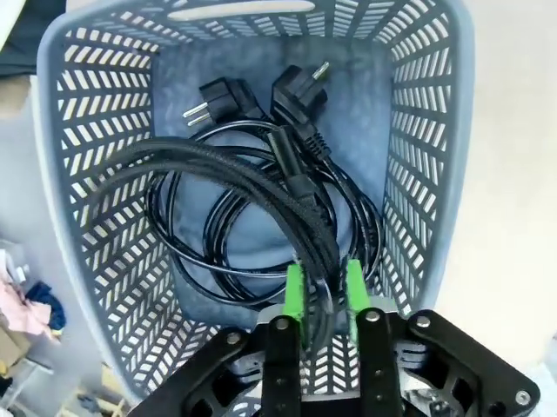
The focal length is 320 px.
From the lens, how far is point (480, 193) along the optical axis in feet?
0.796

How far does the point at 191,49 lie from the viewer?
23.0 centimetres

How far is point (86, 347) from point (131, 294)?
2.297m

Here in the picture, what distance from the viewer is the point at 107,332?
0.684 ft

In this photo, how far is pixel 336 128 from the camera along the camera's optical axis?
0.791ft

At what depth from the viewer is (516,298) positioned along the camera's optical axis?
0.274 metres

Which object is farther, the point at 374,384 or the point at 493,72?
the point at 493,72

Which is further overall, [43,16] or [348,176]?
[43,16]

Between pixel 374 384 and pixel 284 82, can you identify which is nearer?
pixel 374 384

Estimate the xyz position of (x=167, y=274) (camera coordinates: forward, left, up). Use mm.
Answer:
(304, 114, -63)

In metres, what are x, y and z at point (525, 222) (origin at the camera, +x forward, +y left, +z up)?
(0.244, -0.241, -0.009)

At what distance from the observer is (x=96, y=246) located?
0.198 meters

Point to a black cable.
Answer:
[244, 178]

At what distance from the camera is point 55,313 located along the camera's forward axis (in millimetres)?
1739

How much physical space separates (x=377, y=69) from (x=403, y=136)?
62mm

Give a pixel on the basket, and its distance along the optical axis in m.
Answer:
(96, 175), 0.193 m

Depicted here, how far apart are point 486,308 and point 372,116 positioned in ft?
0.793

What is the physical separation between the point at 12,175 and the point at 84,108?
6.455ft

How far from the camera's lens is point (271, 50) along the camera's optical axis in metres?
0.225
